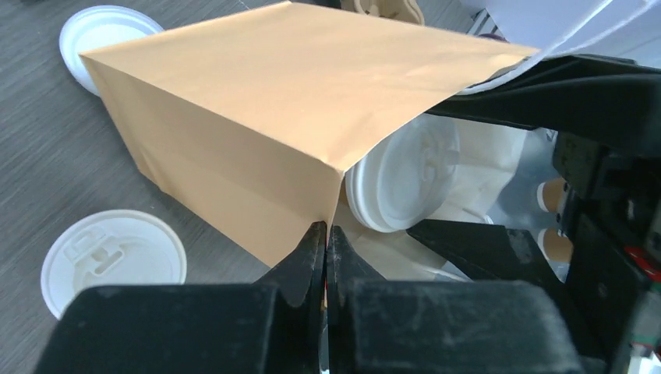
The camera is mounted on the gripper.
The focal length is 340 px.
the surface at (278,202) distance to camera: 15.5 cm
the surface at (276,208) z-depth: 16.0 cm
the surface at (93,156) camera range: 31.6 cm
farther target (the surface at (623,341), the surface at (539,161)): The surface at (539,161)
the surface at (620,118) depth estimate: 10.6 cm
